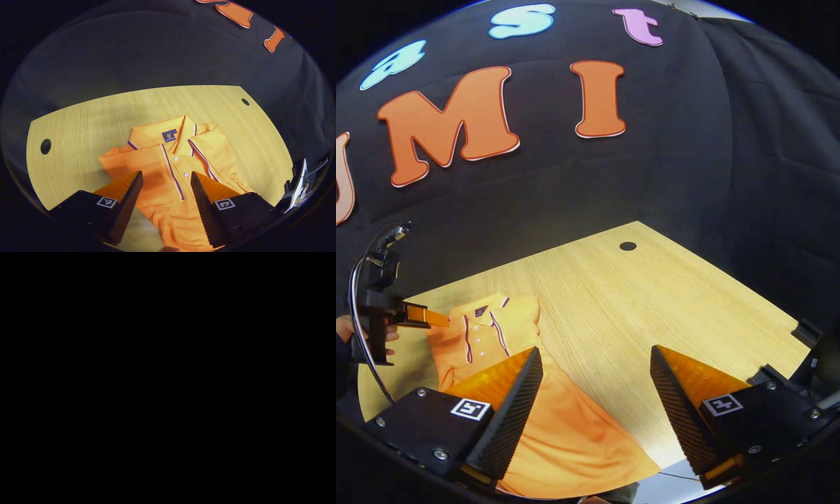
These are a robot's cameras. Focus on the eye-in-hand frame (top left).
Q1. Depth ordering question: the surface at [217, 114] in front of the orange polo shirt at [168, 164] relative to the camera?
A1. No

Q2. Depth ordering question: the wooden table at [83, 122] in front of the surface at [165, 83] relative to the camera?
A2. Yes

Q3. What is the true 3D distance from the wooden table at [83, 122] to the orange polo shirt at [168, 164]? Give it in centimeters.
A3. 27.0 cm

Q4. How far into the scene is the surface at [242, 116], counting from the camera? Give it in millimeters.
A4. 412 mm

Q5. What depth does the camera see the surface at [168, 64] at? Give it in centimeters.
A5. 29.5 cm

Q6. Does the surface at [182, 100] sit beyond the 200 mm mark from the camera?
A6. Yes

